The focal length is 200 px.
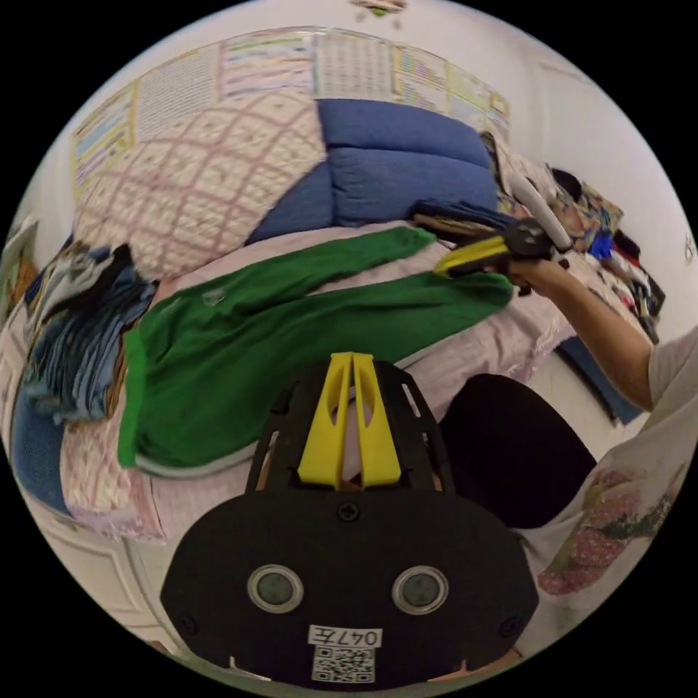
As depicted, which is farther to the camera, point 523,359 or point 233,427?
point 523,359

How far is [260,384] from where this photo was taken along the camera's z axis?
33.0 cm

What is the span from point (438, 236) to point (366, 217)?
347 millimetres

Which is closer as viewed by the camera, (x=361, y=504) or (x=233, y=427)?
(x=361, y=504)

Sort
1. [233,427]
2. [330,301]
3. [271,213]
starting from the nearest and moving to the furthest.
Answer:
[233,427] < [330,301] < [271,213]

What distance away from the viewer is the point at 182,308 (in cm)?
44.3

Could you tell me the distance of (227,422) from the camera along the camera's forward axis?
11.33 inches

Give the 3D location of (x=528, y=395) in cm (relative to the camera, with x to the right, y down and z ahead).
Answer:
(29.6, 6.5, 26.0)

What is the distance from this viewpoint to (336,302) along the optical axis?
0.455 meters

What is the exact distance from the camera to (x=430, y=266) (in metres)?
0.596

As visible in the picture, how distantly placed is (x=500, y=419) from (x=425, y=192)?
3.608ft

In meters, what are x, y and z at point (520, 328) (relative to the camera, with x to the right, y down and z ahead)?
(0.453, -0.075, 0.430)

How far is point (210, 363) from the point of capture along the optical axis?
35.5 centimetres

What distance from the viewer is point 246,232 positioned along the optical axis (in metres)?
0.660

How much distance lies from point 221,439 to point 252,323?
0.796ft

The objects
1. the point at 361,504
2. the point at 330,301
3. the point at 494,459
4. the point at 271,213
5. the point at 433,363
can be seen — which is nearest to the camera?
the point at 361,504

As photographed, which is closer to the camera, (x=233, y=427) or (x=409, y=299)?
(x=233, y=427)

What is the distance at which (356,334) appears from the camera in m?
0.397

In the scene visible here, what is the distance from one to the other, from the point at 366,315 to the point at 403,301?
4.02 inches

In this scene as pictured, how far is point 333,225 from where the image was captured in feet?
2.806

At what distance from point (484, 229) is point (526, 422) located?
0.750 metres

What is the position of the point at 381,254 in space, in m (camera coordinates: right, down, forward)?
(0.098, -0.321, 0.596)

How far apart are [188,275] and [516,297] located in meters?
1.188
